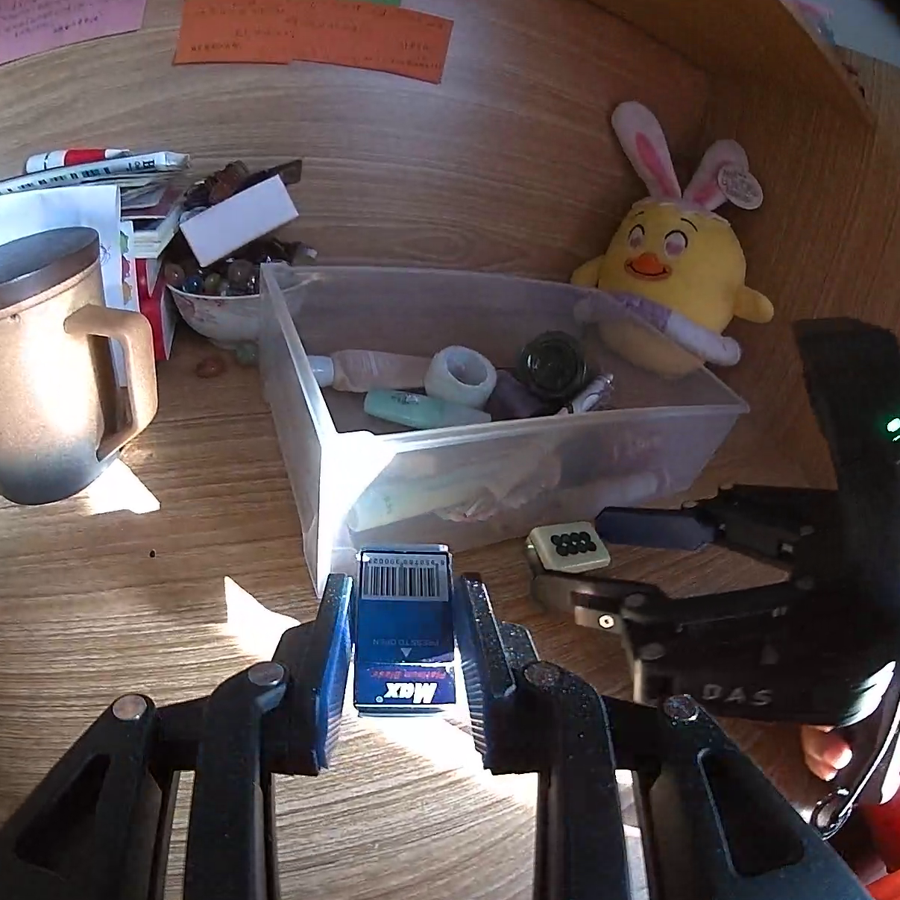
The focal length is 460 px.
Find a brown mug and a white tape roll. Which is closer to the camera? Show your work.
Brown mug: pixel (23, 395), depth ≈ 13.4 cm
White tape roll: pixel (462, 375), depth ≈ 27.6 cm
Depths: 13.4 < 27.6
Closer: brown mug
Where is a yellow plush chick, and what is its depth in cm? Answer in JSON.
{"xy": [673, 254], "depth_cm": 31.8}
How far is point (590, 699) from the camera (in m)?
0.070
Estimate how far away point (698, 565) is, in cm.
22.0
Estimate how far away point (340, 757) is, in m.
0.129
